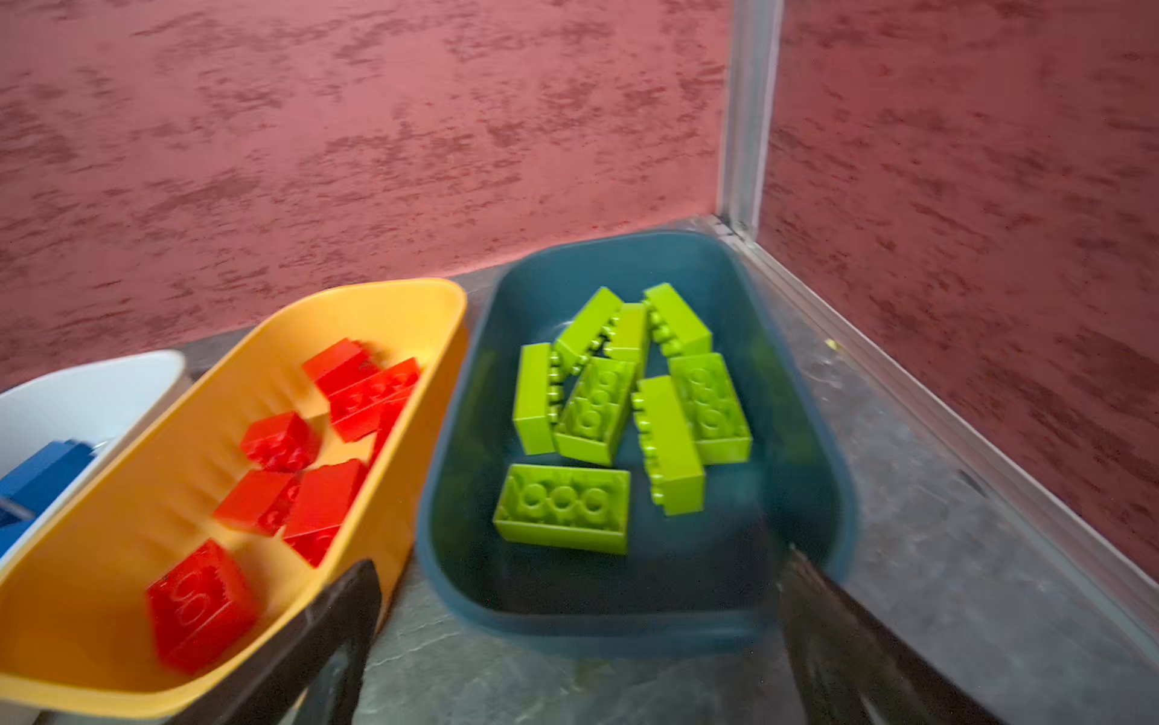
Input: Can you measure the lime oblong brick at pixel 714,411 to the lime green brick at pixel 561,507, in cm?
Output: 9.7 cm.
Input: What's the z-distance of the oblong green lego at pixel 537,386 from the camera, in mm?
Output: 252 mm.
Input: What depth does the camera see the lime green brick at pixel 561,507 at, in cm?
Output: 20.9 cm.
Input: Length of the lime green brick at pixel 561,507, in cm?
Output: 6.6 cm.
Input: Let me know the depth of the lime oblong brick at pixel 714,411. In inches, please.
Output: 8.9 in.
